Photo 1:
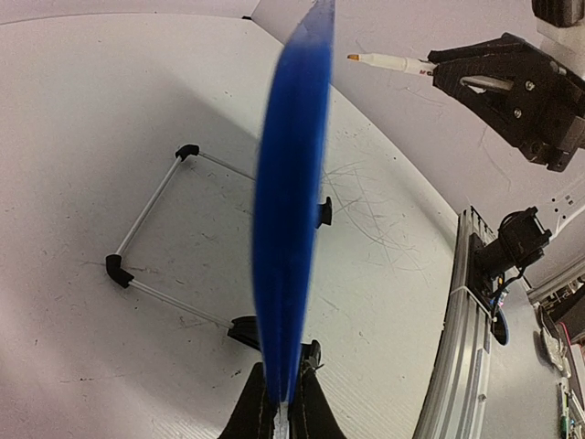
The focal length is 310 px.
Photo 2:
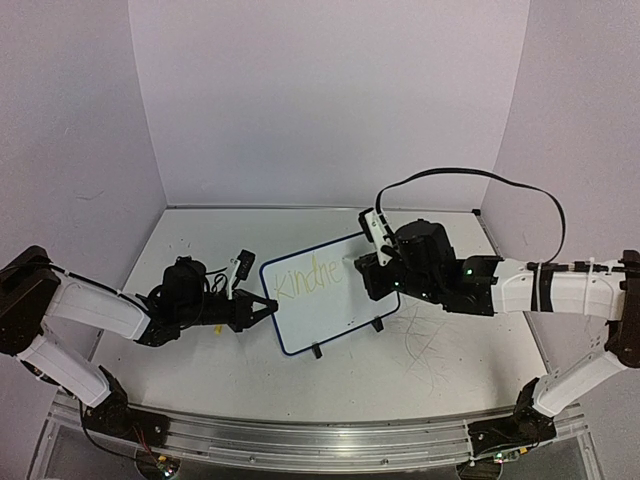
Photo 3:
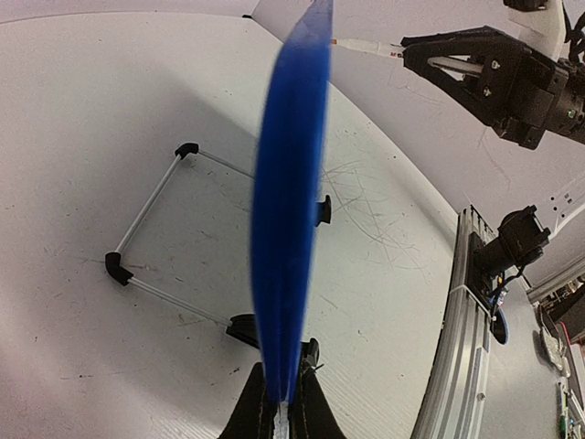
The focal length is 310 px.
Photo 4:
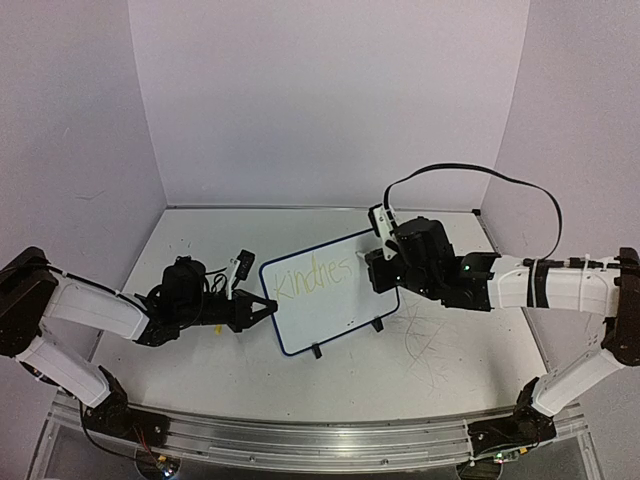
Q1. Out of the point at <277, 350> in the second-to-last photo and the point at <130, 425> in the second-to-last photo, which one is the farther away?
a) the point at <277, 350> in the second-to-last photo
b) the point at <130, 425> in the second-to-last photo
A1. b

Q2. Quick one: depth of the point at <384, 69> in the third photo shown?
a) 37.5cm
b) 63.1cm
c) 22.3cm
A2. b

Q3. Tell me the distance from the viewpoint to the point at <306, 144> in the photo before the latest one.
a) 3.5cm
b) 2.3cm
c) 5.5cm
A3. c

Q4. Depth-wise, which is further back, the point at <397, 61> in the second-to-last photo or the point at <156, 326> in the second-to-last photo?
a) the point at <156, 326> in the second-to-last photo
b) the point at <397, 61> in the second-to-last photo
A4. b

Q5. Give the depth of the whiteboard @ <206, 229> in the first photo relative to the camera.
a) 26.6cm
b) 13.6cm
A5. a

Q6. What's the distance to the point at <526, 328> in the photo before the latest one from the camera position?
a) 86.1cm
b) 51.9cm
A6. b

